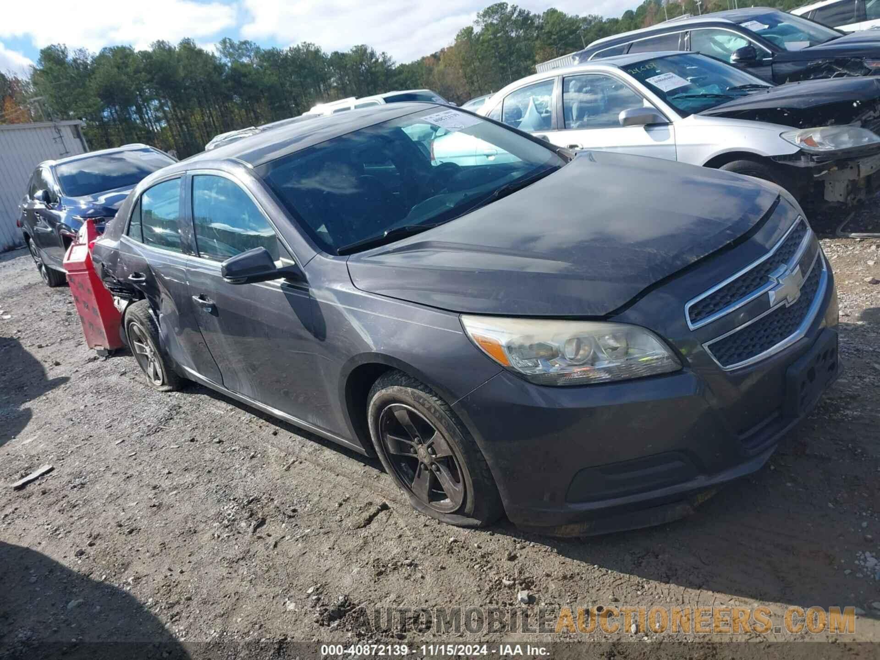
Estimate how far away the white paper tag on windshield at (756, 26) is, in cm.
844.5
